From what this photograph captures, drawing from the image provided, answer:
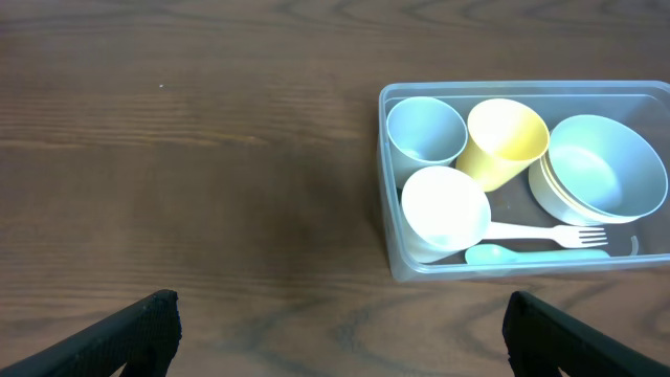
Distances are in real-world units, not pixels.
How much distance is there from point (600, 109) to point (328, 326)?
1.214ft

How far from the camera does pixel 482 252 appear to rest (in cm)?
35.0

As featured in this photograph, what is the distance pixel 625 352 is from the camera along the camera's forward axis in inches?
2.44

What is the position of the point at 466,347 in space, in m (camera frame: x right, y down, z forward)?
(0.122, 0.150, 0.320)

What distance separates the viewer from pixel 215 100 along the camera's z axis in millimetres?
434

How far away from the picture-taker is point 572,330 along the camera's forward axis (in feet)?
0.230

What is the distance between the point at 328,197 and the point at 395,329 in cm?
15.2

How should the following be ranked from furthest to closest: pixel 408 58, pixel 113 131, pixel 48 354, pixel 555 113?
1. pixel 408 58
2. pixel 113 131
3. pixel 555 113
4. pixel 48 354

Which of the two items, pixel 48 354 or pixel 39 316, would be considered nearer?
pixel 48 354

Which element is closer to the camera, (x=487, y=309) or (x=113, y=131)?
(x=487, y=309)

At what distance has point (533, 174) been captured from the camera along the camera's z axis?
36.7cm

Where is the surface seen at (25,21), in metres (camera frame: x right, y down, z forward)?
(-0.444, -0.238, 0.480)

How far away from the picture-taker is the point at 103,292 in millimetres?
325

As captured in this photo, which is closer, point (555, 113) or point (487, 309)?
point (487, 309)

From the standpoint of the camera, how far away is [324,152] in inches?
16.05

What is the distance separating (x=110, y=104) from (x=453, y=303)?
0.466 m

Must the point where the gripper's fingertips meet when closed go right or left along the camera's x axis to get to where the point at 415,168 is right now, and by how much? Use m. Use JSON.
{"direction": "right", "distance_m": 0.072}

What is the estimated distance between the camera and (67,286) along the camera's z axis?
0.327 m

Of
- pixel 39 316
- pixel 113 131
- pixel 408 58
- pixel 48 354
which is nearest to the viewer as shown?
pixel 48 354

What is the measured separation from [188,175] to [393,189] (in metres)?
0.239

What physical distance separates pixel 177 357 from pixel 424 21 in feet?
1.761

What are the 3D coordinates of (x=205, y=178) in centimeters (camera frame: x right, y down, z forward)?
(-14.9, -1.2, 38.5)

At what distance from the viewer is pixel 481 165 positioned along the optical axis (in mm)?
328

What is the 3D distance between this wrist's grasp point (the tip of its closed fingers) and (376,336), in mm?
252

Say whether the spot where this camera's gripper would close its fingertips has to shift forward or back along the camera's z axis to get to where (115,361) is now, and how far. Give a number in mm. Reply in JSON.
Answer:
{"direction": "back", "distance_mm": 26}

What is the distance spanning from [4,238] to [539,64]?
690mm

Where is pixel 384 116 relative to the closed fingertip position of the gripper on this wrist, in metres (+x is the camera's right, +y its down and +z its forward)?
(0.044, -0.101, 0.219)
